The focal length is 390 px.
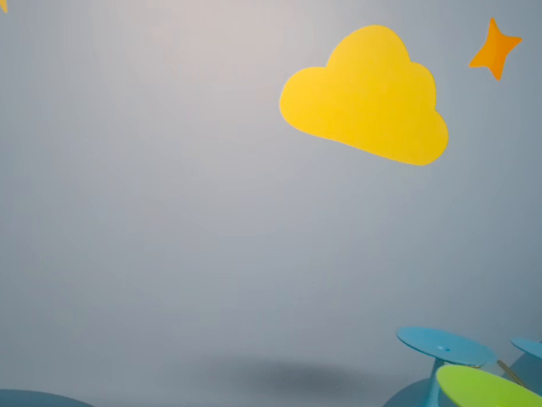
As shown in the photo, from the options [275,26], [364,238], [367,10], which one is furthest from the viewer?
[364,238]

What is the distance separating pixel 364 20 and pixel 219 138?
20.6 centimetres

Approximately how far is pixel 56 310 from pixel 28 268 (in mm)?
56

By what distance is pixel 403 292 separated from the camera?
0.607 m

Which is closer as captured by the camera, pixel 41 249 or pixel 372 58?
pixel 41 249

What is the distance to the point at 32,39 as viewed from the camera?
0.376m

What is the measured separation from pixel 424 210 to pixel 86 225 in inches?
17.75

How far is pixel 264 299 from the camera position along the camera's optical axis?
0.524m

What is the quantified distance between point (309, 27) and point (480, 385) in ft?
1.265

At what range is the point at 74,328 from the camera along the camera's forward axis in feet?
1.407

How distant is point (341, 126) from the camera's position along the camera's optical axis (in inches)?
20.50

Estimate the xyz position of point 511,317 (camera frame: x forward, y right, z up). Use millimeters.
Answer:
(698, 393, -183)

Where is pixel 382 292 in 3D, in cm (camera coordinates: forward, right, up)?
(59.3, 15.9, -12.6)

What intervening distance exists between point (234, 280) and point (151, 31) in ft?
0.916

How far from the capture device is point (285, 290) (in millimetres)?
533

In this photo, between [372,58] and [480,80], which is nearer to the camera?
[372,58]

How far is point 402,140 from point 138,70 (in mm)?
337

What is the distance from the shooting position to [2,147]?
1.234 feet

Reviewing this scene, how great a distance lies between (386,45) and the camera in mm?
523

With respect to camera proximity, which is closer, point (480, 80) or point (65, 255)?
point (65, 255)

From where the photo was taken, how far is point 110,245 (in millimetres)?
433

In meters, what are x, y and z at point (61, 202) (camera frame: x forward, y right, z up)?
(0.405, -0.229, 0.001)

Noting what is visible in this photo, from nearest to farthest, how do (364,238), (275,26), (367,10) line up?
(275,26) → (367,10) → (364,238)
